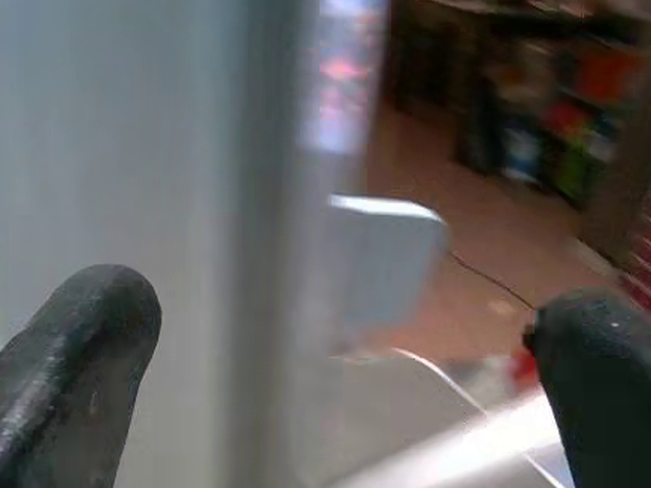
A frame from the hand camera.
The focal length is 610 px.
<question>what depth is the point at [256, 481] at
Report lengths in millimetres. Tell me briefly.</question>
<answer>In this image, the depth of the point at [256, 481] is roughly 227 mm.</answer>
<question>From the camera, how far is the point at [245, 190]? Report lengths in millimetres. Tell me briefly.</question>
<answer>Relative to the camera, the point at [245, 190] sits at a depth of 180 mm.</answer>
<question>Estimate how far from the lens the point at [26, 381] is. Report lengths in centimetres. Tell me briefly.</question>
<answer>In this image, the depth of the point at [26, 381] is roughly 6.4 cm.</answer>
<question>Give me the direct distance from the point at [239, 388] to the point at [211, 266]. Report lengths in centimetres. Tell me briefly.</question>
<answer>The distance from the point at [239, 388] to the point at [211, 266] is 4.8 cm.</answer>
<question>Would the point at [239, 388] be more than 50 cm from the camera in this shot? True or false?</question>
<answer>false</answer>
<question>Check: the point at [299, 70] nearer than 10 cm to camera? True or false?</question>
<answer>false</answer>
